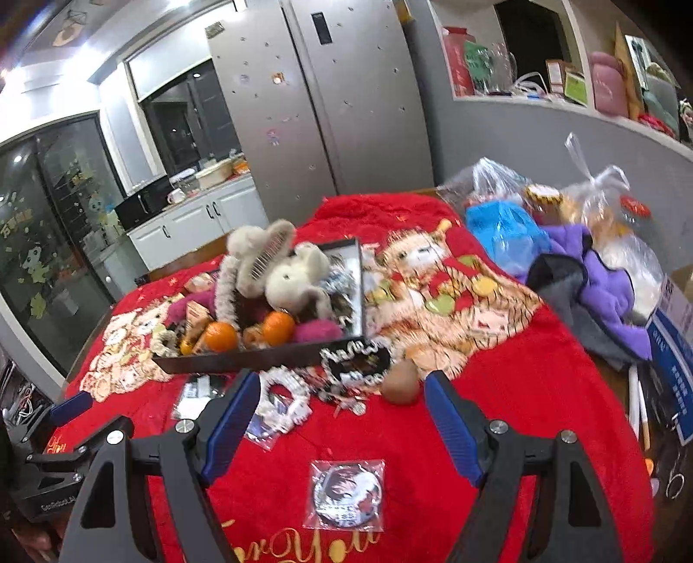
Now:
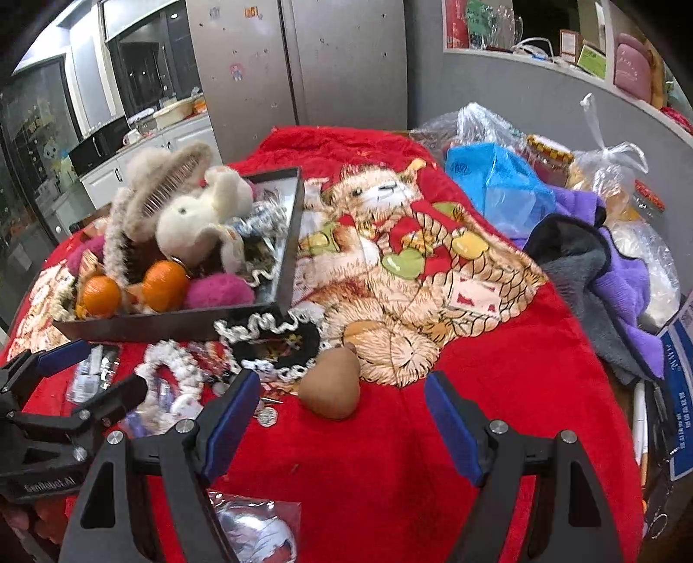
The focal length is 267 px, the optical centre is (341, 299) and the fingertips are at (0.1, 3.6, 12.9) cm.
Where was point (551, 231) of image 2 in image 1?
[542, 265]
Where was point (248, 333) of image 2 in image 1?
[347, 355]
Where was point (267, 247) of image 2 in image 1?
[345, 300]
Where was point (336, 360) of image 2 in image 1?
[401, 370]
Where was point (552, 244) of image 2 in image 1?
[546, 274]
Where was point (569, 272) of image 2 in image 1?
[557, 293]
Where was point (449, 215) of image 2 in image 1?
[469, 265]
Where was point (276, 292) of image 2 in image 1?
[361, 329]
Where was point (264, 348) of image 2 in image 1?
[351, 366]
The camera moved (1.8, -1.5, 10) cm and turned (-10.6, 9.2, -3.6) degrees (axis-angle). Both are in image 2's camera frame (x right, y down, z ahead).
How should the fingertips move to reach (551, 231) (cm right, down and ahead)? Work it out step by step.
In image 1: (542, 265)
Lens distortion: significant, but it mostly cancels in the depth
Without the rotation = (542, 265) rotated by (10.6, -9.2, 3.6) degrees = (490, 230)
Disparity in x = 490 − 551 = -61 px
Pixels from centre = 490 − 341 = 149 px
Depth = (focal length × move right − pixels from centre × move ahead) ÷ disparity = (267 × 1.8 − 149 × 10) ÷ (-61) = (480.6 − 1490) ÷ (-61) = -1009.4 ÷ (-61) = 16.5 cm
Right of the camera ≈ 17.4 cm
Down from the camera ≈ -5.7 cm
Offset = (right, down, depth) − fingertips = (17.4, -5.7, 16.5) − (0.1, 3.6, 12.9) = (17.3, -9.3, 3.6) cm
Between the fingers? no
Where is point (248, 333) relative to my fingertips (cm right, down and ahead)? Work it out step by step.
In image 1: (347, 355)
Lens distortion: too large to triangulate
Depth by eye ≈ 14.8 cm
Right of the camera ≈ -5.4 cm
Down from the camera ≈ 2.0 cm
Offset = (right, down, depth) − fingertips = (-5.4, 2.0, 14.8) − (0.1, 3.6, 12.9) = (-5.5, -1.6, 1.9) cm
Between the fingers? no
